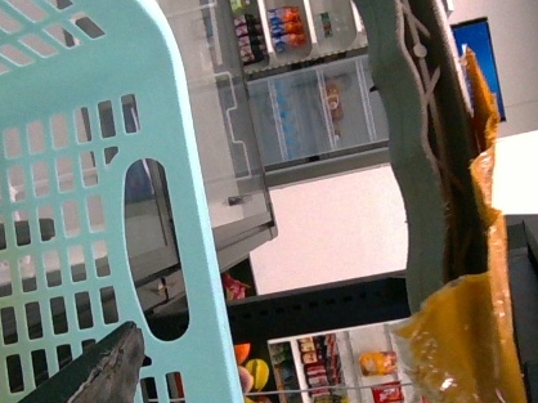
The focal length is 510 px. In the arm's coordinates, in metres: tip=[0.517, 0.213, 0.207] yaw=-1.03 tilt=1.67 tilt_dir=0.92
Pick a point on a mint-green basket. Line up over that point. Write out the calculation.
Mint-green basket: at (57, 179)
Going straight down, the gripper lands at: (345, 343)
Gap right in the picture ≈ -0.063 m
Gap up in the picture ≈ 0.216 m
Picture right, in the arm's axes = (cos(yaw), sin(yaw)) = (cos(-1.03), sin(-1.03)) = (0.515, -0.857)
Picture up, in the arm's axes = (-sin(yaw), cos(yaw)) = (0.857, 0.515)
Move = gap right * picture right + gap up * picture up = -0.063 * (0.515, -0.857) + 0.216 * (0.857, 0.515) = (0.153, 0.165) m
New position = tip + move = (0.517, 0.213) + (0.153, 0.165) = (0.670, 0.378) m
Length of the move = sqrt(0.153^2 + 0.165^2) = 0.225 m
Lined up already (within 0.02 m)? 0.225 >= 0.02, so no
